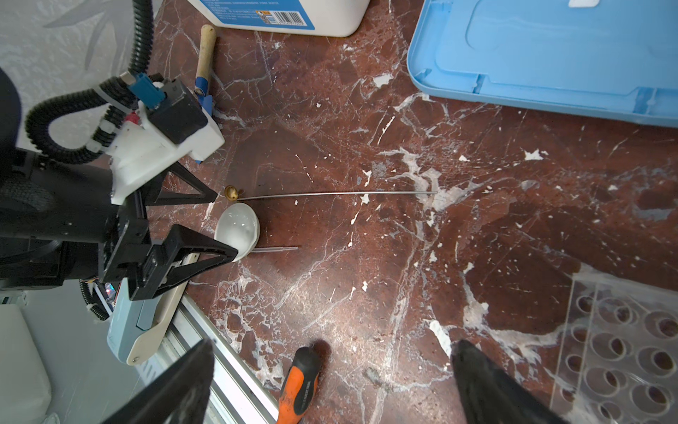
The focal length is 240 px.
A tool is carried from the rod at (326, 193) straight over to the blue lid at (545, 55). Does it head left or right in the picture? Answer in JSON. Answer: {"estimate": "right"}
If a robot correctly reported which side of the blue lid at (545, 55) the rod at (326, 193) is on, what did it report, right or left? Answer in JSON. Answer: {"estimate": "left"}
